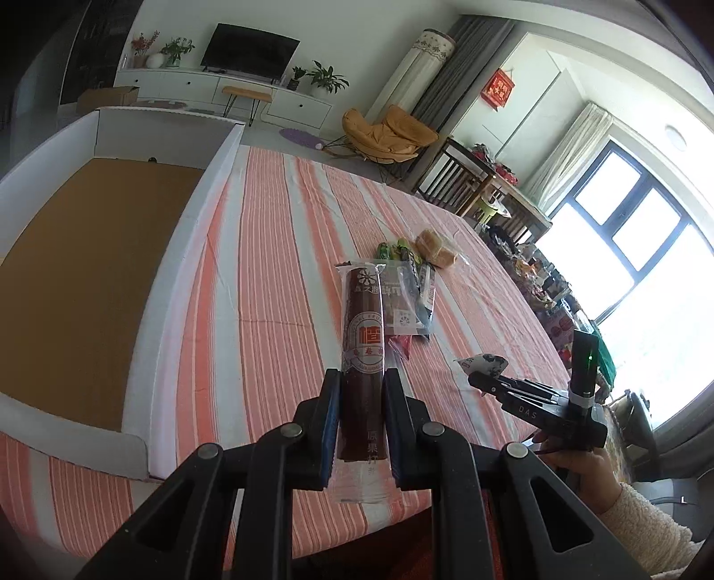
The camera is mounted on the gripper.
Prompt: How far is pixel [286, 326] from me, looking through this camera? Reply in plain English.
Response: Pixel [286, 326] has a depth from the camera of 28 cm.

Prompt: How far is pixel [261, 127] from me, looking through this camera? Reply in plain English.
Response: Pixel [261, 127] has a depth from the camera of 200 cm.

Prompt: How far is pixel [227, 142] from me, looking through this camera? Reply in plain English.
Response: Pixel [227, 142] has a depth from the camera of 28 cm.

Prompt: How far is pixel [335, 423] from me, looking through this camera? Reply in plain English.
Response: Pixel [335, 423] has a depth from the camera of 9 cm.

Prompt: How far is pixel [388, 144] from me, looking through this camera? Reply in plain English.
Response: Pixel [388, 144] has a depth from the camera of 194 cm.

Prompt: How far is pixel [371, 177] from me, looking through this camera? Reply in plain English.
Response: Pixel [371, 177] has a depth from the camera of 223 cm.

